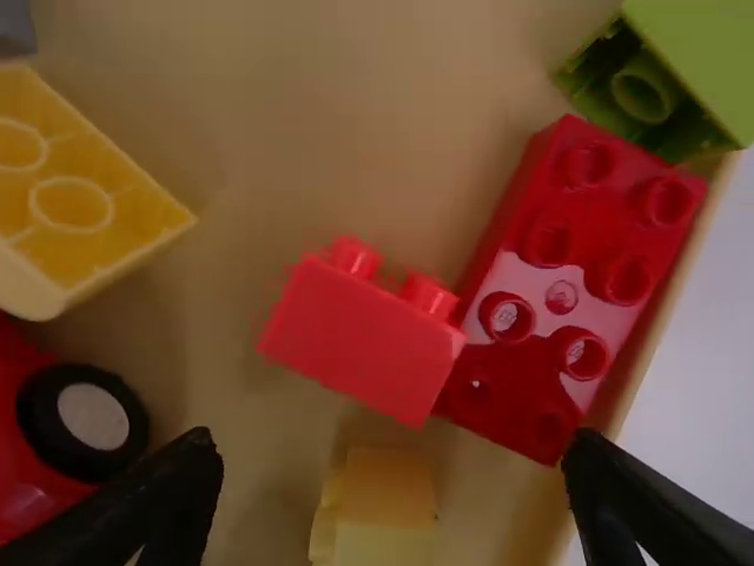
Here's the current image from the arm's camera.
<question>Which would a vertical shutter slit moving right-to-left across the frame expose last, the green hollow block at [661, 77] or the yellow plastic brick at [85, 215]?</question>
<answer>The yellow plastic brick</answer>
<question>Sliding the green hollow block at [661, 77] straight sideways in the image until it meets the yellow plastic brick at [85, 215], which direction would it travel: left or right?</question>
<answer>Left</answer>
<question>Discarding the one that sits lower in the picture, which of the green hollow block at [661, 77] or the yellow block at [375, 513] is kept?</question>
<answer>The green hollow block</answer>
